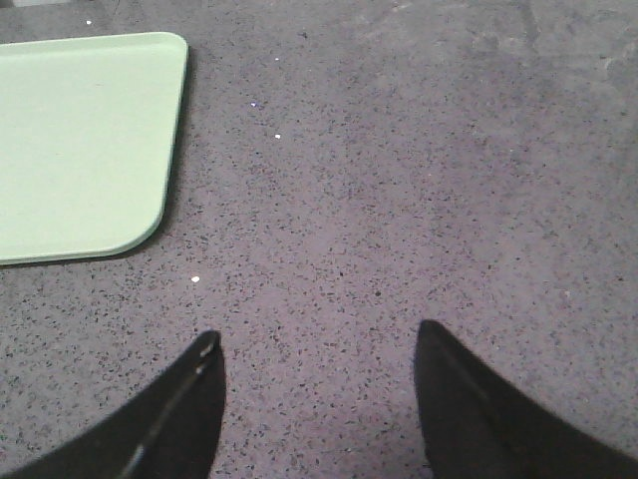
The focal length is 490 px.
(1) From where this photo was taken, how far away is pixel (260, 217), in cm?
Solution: 35.0 cm
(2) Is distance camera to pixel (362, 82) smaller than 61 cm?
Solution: Yep
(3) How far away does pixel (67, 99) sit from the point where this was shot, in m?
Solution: 0.441 m
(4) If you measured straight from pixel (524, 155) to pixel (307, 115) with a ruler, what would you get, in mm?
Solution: 176 mm
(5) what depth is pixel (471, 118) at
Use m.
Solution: 0.404 m
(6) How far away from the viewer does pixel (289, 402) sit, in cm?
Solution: 26.8 cm
